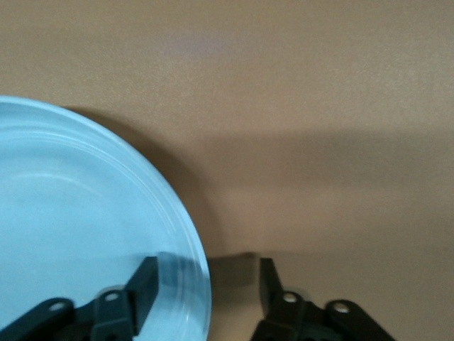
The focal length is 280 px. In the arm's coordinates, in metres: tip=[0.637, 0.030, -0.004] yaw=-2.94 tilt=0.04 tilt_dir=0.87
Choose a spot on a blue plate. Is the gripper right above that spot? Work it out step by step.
Blue plate: at (87, 209)
Where the gripper would land: (210, 271)
Offset right in the picture ≈ -0.068 m
Offset up in the picture ≈ 0.040 m
Picture right, in the arm's axes = (cos(yaw), sin(yaw)) = (cos(-2.94), sin(-2.94)) = (-0.980, -0.200)
Picture up, in the arm's axes = (-sin(yaw), cos(yaw)) = (0.200, -0.980)
Move = offset right · picture right + offset up · picture up = -0.068 · (-0.980, -0.200) + 0.040 · (0.200, -0.980) = (0.075, -0.026) m
New position = tip + move = (0.637, 0.030) + (0.075, -0.026) = (0.712, 0.004) m
Length of the move = √(0.075² + (-0.026)²) = 0.079 m
Lined up (within 0.02 m)? 0.079 ≥ 0.02, so no
